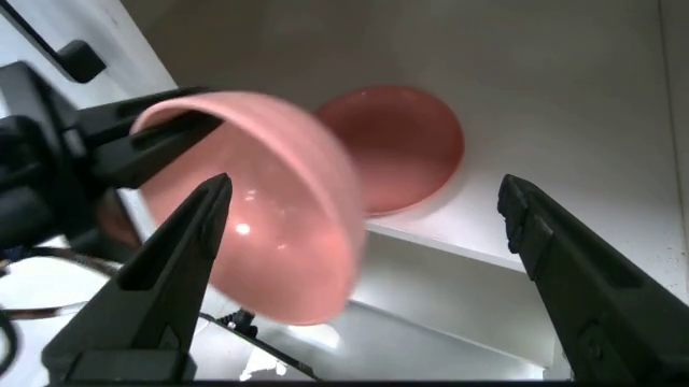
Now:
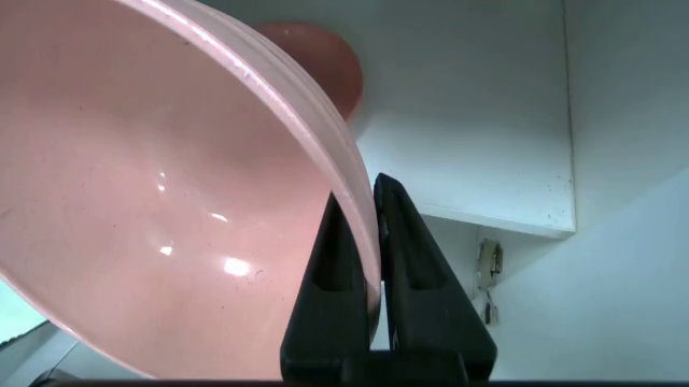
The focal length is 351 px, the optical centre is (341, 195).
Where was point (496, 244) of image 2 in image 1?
hidden
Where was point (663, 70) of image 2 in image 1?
out of view
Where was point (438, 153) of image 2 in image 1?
hidden
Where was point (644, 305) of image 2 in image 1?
out of view
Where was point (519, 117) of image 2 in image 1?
[622, 186]
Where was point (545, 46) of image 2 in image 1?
[648, 118]
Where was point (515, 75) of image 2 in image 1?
[616, 145]
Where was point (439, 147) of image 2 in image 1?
hidden
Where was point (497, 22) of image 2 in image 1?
[596, 93]
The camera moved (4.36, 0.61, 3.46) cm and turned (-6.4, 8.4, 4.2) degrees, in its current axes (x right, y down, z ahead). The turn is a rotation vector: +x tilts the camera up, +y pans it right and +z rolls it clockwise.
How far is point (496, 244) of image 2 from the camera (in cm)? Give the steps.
In image 1: hidden, so can't triangulate
Depth ≈ 39.7 cm
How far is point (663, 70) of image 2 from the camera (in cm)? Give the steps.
In image 1: out of view, so can't triangulate
Depth ≈ 17.6 cm
